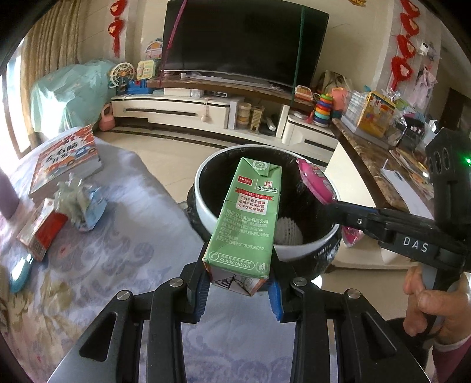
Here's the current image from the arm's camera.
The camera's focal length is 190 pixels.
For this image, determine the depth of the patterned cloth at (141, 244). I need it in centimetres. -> 18.0 cm.
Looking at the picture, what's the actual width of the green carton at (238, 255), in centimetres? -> 3.1 cm.
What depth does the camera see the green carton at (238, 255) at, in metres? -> 0.086 m.
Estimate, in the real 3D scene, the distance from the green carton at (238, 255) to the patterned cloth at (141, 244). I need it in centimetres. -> 14.0 cm.
